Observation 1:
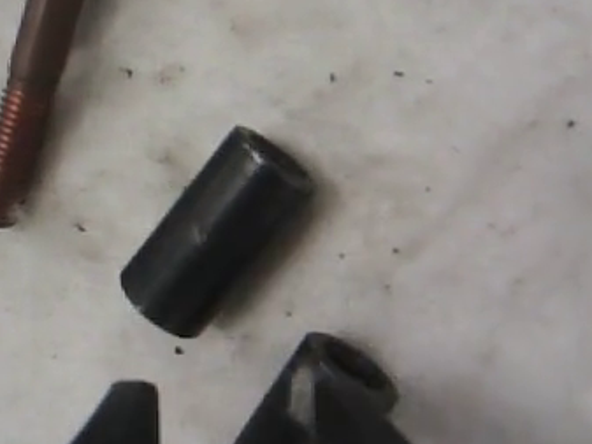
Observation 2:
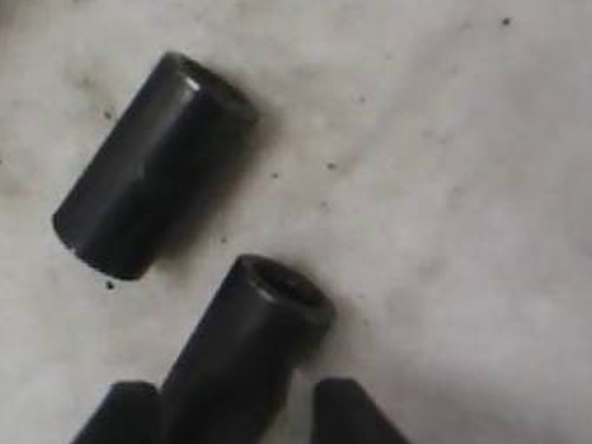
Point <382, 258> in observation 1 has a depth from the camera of 145 mm.
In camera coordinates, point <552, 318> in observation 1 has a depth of 138 mm.
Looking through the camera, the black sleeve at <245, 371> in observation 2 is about 124 mm away.
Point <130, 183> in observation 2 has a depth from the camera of 127 mm.
